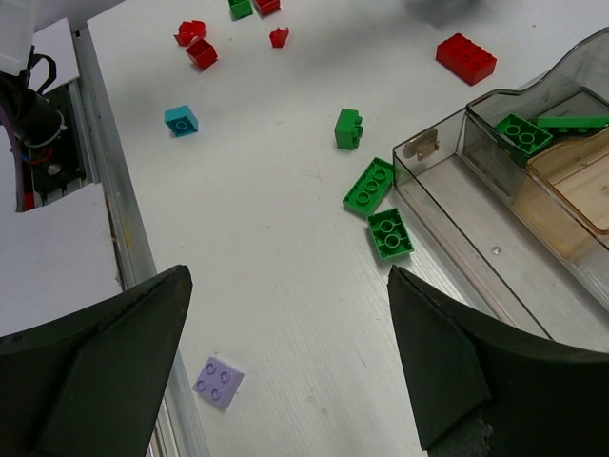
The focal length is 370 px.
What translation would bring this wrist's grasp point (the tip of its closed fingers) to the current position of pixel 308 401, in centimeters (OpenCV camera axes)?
(1.0, 12.9, 17.4)

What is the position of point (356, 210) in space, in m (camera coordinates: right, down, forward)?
(0.053, -0.024, 0.385)

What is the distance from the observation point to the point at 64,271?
0.437 metres

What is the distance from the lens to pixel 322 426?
313 mm

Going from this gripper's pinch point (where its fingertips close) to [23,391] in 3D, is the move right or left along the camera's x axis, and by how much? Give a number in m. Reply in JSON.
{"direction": "left", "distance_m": 0.041}

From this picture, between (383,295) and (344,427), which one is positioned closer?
(344,427)

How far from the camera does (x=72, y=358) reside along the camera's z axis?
0.074m

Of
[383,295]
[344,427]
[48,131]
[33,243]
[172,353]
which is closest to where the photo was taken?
[172,353]

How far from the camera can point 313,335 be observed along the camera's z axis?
34.7cm

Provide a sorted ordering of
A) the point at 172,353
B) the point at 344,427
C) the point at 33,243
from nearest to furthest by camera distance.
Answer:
the point at 172,353 < the point at 344,427 < the point at 33,243

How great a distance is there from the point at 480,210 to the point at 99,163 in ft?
1.593

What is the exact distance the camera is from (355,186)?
0.391 m

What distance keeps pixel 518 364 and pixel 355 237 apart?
1.048 ft

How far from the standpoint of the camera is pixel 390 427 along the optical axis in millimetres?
301

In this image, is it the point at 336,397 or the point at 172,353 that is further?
the point at 336,397

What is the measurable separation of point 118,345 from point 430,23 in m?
0.542

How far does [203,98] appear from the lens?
519 millimetres

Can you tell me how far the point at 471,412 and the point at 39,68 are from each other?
80.8cm

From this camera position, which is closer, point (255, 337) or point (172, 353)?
point (172, 353)

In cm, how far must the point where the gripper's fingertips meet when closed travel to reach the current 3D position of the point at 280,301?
22.5

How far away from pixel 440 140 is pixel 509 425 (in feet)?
1.095

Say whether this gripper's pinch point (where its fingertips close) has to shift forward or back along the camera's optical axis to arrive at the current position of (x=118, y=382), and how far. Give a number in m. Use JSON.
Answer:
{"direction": "back", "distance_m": 0.057}

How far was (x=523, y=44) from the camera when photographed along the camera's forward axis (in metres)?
0.439

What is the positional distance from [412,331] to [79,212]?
48.2 cm

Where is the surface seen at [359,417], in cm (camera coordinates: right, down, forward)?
(4.5, 15.3, 31.0)

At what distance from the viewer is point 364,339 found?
33.6cm

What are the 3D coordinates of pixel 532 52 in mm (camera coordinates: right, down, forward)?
(266, -212, 430)
